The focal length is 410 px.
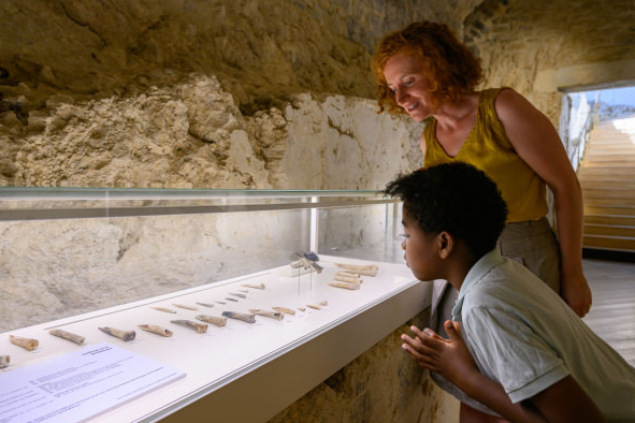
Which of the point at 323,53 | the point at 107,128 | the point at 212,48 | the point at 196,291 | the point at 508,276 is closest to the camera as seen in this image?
the point at 508,276

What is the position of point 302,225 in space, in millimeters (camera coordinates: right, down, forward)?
(-71, 69, 1935)

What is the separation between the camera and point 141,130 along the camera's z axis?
218 cm

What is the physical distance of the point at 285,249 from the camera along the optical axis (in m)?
1.98

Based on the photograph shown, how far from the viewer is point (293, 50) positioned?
11.1 feet

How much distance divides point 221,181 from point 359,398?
1.53 m

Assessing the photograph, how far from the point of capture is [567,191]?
149cm

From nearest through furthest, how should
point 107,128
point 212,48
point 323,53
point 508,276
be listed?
point 508,276 → point 107,128 → point 212,48 → point 323,53

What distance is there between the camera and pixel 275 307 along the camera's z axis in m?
1.61

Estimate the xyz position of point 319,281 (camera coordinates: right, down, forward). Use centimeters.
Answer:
(1, 35, 203)

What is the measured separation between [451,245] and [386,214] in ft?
3.93

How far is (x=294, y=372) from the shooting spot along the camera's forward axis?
125 cm

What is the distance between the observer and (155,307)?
1.55 m

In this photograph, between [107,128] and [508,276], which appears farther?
[107,128]

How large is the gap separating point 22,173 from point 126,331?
40.7 inches

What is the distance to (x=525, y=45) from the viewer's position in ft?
24.2

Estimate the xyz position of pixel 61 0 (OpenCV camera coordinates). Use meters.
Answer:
(-1.30, -1.08, 2.09)

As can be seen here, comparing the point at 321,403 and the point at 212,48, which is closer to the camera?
the point at 321,403

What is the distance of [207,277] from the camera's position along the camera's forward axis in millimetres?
1744

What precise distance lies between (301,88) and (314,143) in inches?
19.2

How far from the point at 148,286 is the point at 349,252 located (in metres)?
1.25

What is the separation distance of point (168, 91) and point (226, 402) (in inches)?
72.4

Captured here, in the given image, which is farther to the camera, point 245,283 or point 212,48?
point 212,48
